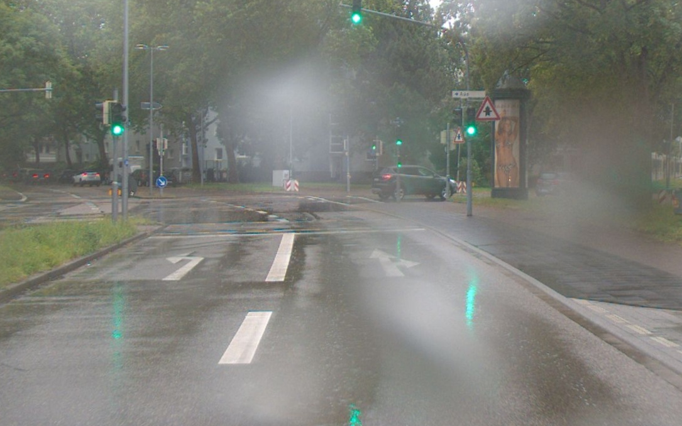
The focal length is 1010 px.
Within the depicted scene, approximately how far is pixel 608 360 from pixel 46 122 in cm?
6514

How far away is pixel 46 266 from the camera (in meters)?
15.1

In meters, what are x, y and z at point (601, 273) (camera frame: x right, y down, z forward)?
(3.71, 0.82, 14.29)

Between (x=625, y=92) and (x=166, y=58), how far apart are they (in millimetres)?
44676

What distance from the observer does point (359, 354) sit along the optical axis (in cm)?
858

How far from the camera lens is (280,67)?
67.2 metres

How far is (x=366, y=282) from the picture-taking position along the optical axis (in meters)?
13.9

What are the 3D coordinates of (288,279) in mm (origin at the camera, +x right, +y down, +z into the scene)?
(-725, 886, 14257)

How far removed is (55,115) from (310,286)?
5920cm

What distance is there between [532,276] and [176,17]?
5738cm

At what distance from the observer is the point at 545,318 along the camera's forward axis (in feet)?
34.0

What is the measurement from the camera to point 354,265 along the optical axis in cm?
1643

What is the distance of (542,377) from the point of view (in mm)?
7414

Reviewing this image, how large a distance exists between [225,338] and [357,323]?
143cm

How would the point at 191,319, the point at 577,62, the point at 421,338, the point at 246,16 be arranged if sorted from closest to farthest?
the point at 421,338
the point at 191,319
the point at 577,62
the point at 246,16

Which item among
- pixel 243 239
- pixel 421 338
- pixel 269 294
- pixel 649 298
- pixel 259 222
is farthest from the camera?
pixel 259 222

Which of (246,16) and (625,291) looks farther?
(246,16)

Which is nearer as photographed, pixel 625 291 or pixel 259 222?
pixel 625 291

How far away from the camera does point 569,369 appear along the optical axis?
7721 millimetres

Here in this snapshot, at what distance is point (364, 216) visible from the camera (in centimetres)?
3285

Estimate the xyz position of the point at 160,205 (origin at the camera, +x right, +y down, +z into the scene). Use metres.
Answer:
(-10.30, -0.47, 59.24)

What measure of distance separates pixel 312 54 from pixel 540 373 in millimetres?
65110

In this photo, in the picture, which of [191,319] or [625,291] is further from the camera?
[625,291]
